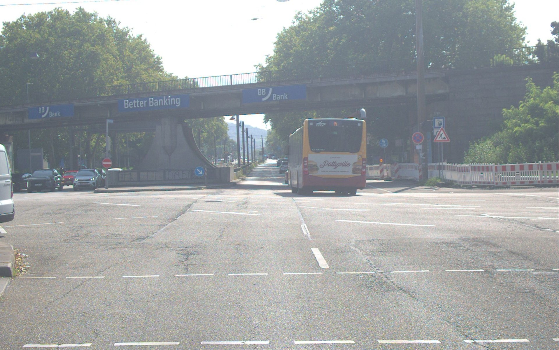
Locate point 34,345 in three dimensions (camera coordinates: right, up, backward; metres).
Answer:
(-2.01, -1.43, -8.25)

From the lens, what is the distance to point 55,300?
10.9m

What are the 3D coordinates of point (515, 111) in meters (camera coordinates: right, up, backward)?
(11.87, 2.95, -49.77)

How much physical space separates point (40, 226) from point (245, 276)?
36.5 ft

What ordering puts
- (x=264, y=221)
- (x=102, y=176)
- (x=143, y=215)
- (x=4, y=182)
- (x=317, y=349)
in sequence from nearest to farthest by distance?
(x=317, y=349), (x=4, y=182), (x=264, y=221), (x=143, y=215), (x=102, y=176)

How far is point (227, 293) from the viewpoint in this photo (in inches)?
449

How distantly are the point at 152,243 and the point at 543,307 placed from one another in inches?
382

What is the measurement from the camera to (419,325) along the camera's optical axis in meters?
9.20

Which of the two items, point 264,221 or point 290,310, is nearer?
point 290,310

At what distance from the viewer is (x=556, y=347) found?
316 inches

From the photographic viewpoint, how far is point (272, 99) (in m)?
64.9

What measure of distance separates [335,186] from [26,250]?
909 inches

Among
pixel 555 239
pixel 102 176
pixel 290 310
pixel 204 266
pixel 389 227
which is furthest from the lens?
pixel 102 176

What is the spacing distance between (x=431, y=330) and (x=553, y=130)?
40.6m

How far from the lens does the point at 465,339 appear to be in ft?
27.5

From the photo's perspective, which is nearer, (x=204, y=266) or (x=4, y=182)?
(x=204, y=266)

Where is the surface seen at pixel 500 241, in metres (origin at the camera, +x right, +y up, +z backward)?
(3.97, -1.24, -17.73)

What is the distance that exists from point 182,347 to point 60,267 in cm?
694

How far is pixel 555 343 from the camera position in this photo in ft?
26.9

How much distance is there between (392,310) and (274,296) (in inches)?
65.9

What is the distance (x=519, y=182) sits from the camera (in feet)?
144

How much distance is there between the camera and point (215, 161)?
7560 cm

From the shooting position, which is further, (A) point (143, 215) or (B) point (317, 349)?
(A) point (143, 215)
